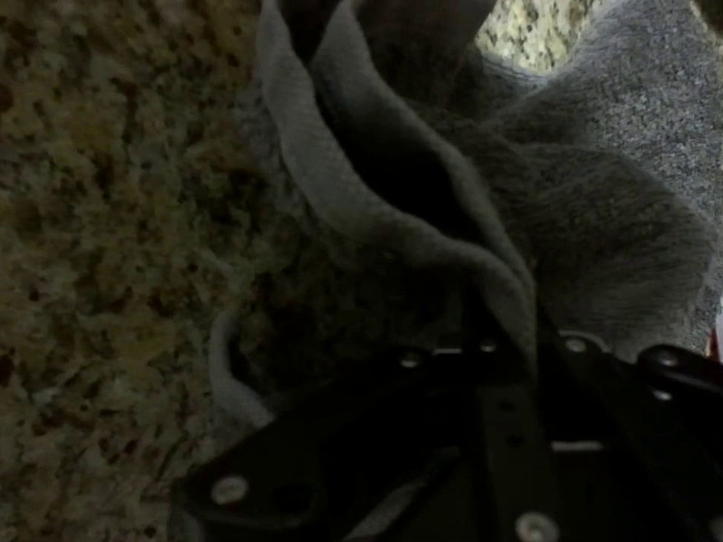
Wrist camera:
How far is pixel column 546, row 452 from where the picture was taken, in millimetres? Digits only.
85
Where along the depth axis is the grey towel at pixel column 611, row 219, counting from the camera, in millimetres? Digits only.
177
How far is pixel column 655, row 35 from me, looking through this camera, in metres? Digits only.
0.244
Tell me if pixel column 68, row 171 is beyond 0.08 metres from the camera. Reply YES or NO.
YES
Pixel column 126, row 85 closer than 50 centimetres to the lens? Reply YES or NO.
YES
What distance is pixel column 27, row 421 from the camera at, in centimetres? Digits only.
19.5
